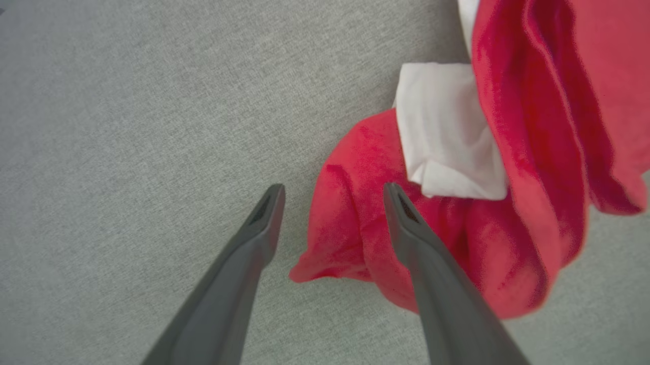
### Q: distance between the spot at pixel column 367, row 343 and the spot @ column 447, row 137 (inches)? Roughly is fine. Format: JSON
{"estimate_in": 5}

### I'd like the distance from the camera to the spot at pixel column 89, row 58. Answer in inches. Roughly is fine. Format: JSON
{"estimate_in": 6}

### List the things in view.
A crumpled red and white cloth item, a grey surface and two dark gripper fingers are in view.

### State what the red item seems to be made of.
Some kind of fabric

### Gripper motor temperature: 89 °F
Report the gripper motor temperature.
89 °F

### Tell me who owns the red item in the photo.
I can't tell who owns it from a photo.

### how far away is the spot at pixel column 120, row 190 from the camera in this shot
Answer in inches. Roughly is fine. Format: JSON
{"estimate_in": 6}

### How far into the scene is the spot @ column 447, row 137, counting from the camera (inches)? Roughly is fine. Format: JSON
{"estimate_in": 4}

